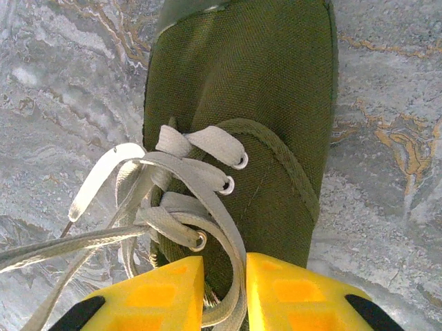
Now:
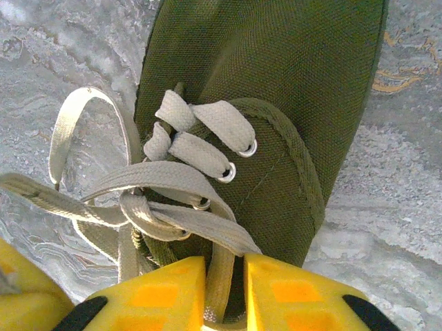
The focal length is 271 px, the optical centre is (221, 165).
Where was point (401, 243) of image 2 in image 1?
[352, 270]
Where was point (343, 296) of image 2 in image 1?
on the gripper
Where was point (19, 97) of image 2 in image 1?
[33, 147]
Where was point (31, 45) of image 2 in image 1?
[41, 104]
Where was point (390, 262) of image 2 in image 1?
hidden
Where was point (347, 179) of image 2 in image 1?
hidden
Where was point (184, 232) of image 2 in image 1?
moved
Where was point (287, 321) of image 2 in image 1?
on the gripper
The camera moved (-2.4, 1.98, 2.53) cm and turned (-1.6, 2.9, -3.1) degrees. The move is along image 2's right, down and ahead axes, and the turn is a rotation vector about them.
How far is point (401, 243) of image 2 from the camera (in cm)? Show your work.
Match in image 1: (352, 270)
Lens distortion: small
With the camera's turn undone = (352, 270) rotated by (1.6, -2.9, 3.1) degrees = (329, 266)
Parallax in x = 329 - 401 = -72 px
Pixels from centre = 329 - 221 = 108 px
Depth = (focal length × move right - pixels from centre × move ahead) / parallax = (271 × (-2.4) - 108 × 2.53) / (-72) = (-650.4 - 273.24) / (-72) = -923.64 / (-72) = 12.8 cm
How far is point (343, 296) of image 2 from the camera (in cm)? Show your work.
Match in image 1: it moves with the camera, so can't triangulate
Depth by eye ≈ 6.3 cm
